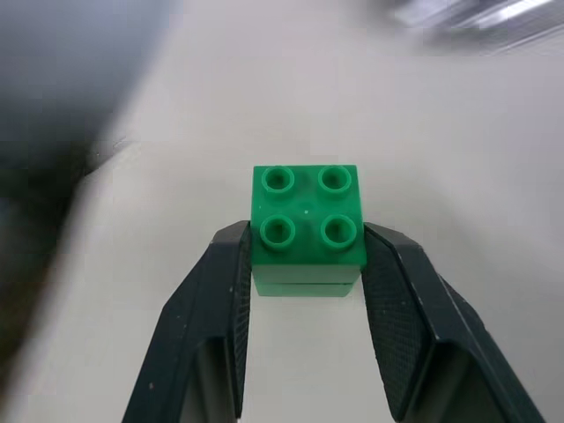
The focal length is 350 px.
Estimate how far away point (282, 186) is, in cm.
10.4
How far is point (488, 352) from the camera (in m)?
0.060
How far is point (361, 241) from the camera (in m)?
0.093
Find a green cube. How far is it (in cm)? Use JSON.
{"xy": [307, 225], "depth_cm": 9.7}
